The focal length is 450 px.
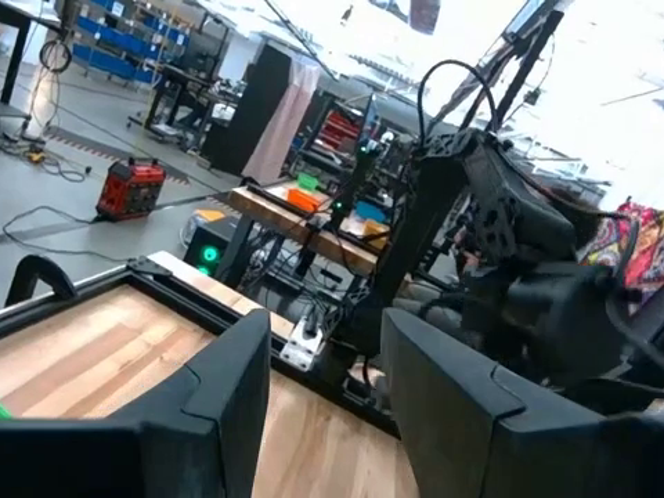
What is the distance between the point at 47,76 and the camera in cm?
412.5

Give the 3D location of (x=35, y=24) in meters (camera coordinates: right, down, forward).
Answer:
(-2.526, -1.918, 3.577)

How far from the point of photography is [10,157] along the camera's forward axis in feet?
10.636

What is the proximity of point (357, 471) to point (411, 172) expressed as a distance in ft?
1.355

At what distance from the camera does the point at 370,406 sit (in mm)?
708

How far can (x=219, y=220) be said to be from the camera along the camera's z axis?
2.589 m

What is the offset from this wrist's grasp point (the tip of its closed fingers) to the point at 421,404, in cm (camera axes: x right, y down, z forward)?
(1.7, 0.9, -2.5)

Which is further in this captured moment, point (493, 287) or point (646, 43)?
point (646, 43)

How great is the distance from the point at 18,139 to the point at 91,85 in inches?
107.86

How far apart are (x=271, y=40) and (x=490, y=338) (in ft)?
18.476

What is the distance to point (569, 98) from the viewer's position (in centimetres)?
455.0

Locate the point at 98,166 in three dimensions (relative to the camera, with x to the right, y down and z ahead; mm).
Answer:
(-2162, -764, 3965)

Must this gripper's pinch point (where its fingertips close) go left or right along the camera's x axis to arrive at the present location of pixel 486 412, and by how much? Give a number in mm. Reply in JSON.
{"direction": "right", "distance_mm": 21}

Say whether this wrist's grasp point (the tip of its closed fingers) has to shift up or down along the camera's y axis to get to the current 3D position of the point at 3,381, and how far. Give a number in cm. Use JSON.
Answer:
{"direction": "down", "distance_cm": 11.7}

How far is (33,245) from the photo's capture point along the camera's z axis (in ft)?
7.667

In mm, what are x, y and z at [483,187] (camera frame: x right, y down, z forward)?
(158, -65, 487)

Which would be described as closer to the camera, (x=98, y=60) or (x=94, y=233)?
(x=94, y=233)

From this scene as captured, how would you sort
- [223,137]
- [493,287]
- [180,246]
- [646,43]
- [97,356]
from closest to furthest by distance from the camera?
[493,287]
[97,356]
[180,246]
[646,43]
[223,137]

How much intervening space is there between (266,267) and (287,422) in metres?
2.362

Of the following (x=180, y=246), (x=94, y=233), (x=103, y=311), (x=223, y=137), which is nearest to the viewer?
(x=103, y=311)

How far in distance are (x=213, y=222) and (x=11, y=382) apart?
215.4 centimetres

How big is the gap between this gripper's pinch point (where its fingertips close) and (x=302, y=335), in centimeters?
70.9

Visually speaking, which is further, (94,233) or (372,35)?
(372,35)

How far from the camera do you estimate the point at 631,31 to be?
4210 mm

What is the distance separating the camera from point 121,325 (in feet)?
2.007

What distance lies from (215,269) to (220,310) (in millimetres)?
1620

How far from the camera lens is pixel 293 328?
81.8 centimetres
